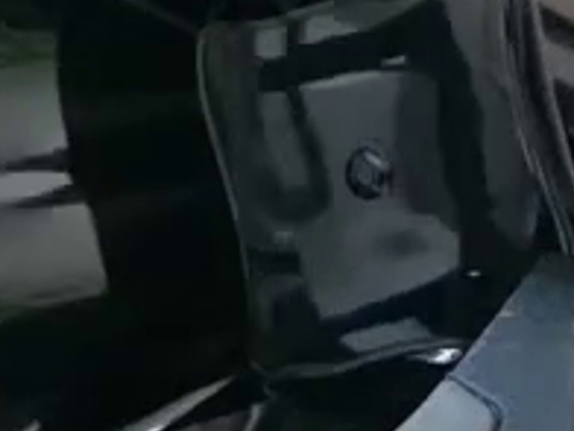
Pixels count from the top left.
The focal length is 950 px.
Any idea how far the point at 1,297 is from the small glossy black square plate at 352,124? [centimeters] 5.3 centimeters.
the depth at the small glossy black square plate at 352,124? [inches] 5.5 inches.
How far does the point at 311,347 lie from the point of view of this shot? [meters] 0.146 meters.
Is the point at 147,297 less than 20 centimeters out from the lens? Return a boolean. True
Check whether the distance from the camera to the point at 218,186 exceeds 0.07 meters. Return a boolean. True
